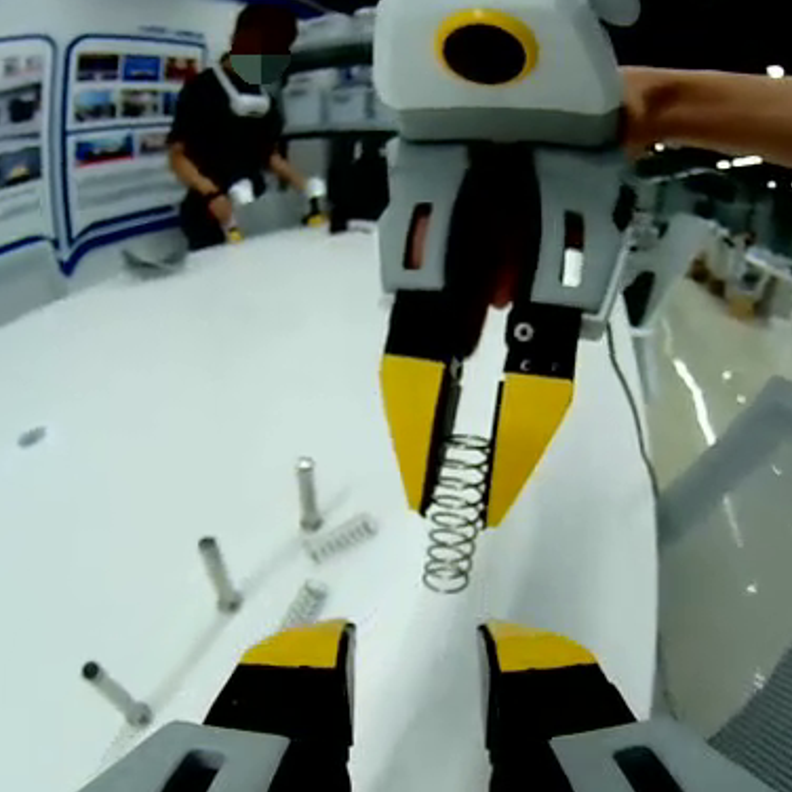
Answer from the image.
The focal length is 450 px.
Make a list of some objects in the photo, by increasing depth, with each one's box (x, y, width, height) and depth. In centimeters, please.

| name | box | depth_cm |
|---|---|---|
| metal cylinder | [82, 661, 70, 66] | 15.8 |
| metal cylinder | [198, 537, 44, 76] | 23.5 |
| metal cylinder | [297, 457, 27, 76] | 30.2 |

